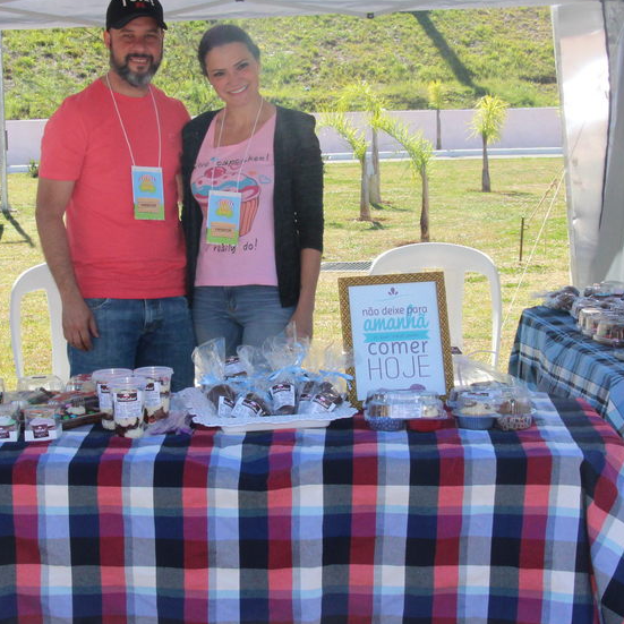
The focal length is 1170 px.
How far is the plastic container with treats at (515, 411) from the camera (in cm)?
258.4
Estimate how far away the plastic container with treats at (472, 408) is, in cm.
261.3
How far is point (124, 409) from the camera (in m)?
2.570
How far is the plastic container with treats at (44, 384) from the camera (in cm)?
292.4
